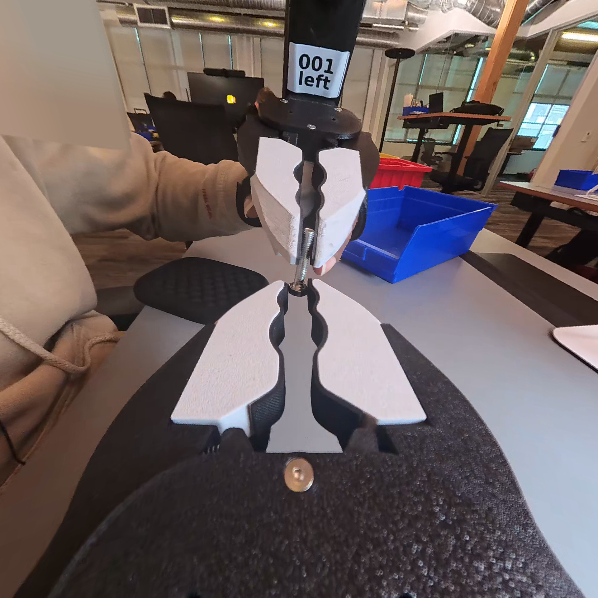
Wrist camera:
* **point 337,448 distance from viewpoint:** 198mm
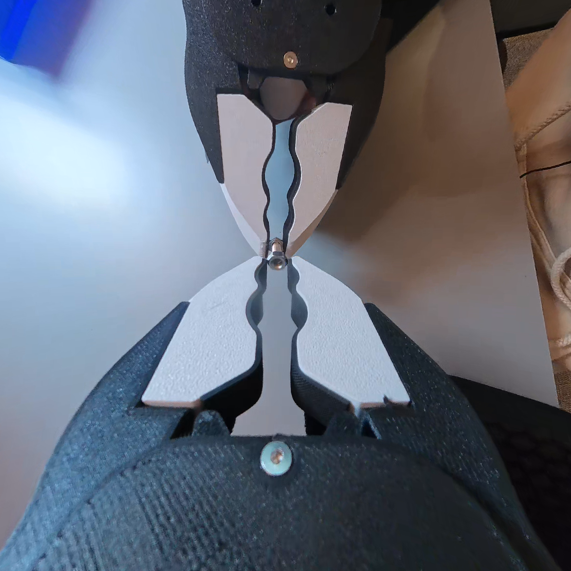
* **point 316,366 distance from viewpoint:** 73mm
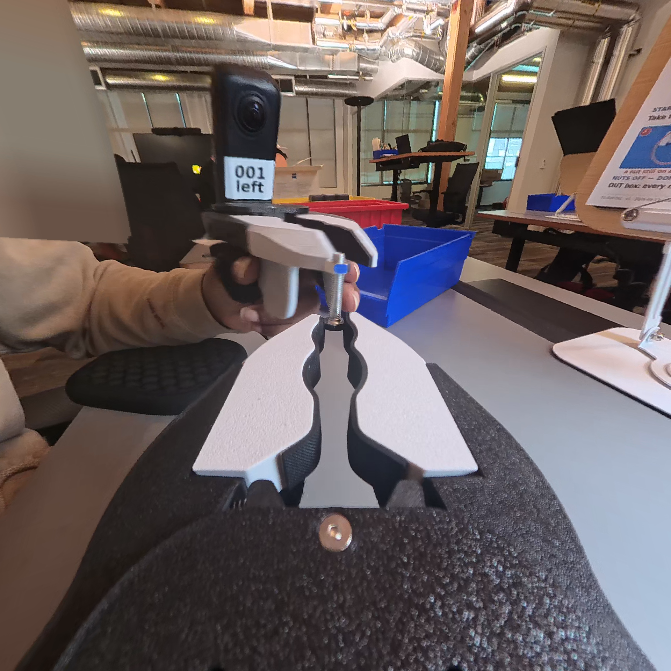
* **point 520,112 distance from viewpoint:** 4641mm
